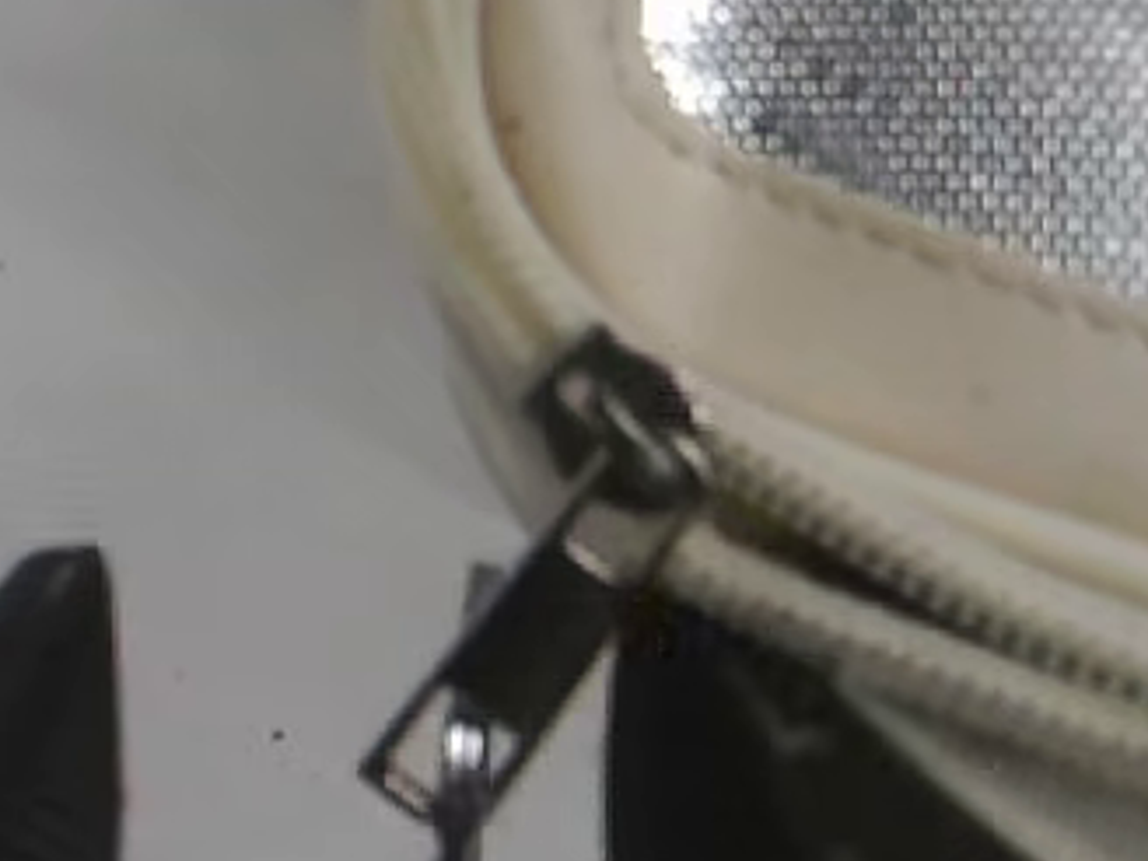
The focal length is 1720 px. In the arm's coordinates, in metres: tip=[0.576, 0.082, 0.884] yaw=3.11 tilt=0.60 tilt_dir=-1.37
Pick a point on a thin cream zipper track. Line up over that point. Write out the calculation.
Thin cream zipper track: pixel (1142, 701)
Spot straight below the gripper: (476, 652)
Offset right in the image ≈ 0.045 m
Offset up in the image ≈ 0.003 m
Image right, in the arm's axes = (cos(yaw), sin(yaw)) = (cos(3.11), sin(3.11)) = (-1.000, 0.032)
Image up, in the arm's axes = (-sin(yaw), cos(yaw)) = (-0.032, -1.000)
Move = offset right × image right + offset up × image up = 0.045 × (-1.000, 0.032) + 0.003 × (-0.032, -1.000) = (-0.045, -0.002) m
Goal = tip + move = (0.576, 0.082) + (-0.045, -0.002) = (0.531, 0.080) m
Length of the move = √((-0.045)² + (-0.002)²) = 0.045 m
Lined up to begin with (within 0.02 m)? 0.045 ≥ 0.02, so no
